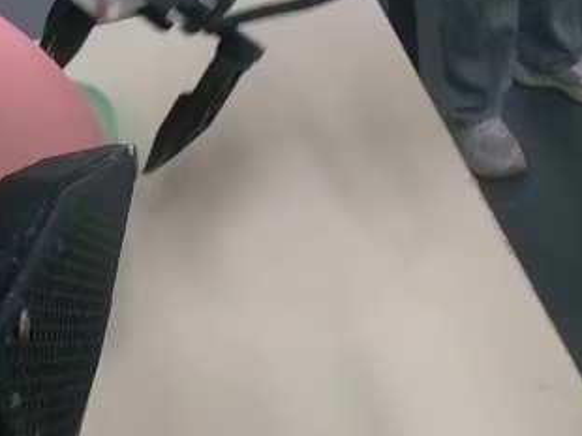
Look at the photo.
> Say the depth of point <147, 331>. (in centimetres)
About 35.3 cm.
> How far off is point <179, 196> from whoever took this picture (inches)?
I'd estimate 16.6 in.
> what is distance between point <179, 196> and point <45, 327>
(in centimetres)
roughly 35.1 cm
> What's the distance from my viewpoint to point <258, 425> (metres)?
0.305 m or so.
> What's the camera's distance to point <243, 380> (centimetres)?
About 32.2 cm.
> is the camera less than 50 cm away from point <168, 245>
yes
